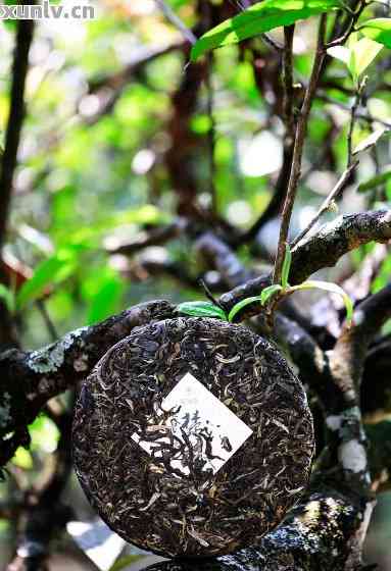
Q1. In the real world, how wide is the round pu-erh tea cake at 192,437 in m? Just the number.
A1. 0.199

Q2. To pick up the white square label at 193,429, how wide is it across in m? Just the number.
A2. 0.081

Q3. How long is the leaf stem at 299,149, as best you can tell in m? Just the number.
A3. 0.225

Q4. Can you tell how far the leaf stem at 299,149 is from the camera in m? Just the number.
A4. 0.971

